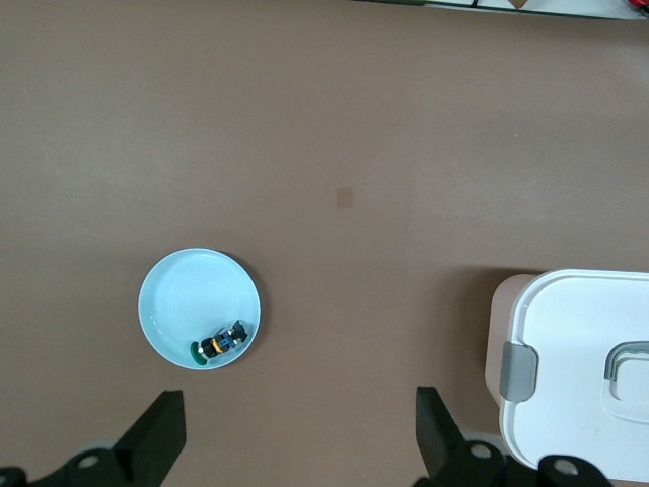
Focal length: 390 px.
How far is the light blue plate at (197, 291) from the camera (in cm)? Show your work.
True span ≈ 18.5 cm
Edge pixels: (139, 308), (260, 308)
Span in the image = 260 - 139 = 121 px
Distance from the camera = focal length · true span / span in the image = 390 · 18.5 / 121 = 59.6 cm
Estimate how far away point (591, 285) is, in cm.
42.7
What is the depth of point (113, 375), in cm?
61.6
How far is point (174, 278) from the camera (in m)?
0.599
